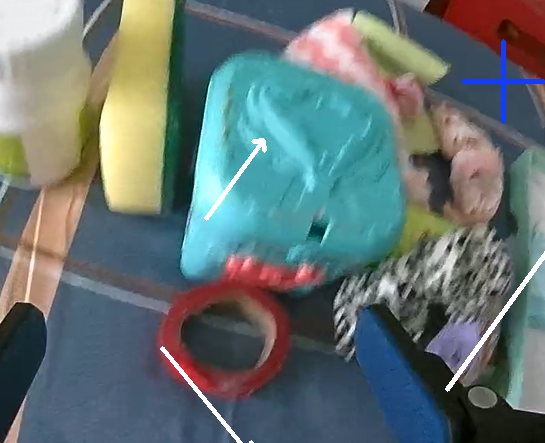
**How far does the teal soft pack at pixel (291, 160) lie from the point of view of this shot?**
14.6 centimetres

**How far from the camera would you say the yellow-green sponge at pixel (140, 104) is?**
15.1 centimetres

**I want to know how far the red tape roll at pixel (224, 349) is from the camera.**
19.4 centimetres

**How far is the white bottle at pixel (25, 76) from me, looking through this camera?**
12.8 centimetres

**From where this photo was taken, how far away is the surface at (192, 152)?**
23.3 centimetres

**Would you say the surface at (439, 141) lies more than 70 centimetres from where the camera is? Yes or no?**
no

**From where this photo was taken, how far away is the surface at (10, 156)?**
16.3 centimetres

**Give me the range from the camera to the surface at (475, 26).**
50.5 centimetres

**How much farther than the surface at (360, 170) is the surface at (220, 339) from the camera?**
4.0 centimetres

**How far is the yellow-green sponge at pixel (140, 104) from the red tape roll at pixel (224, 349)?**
11.6 centimetres

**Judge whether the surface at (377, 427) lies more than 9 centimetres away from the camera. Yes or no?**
yes

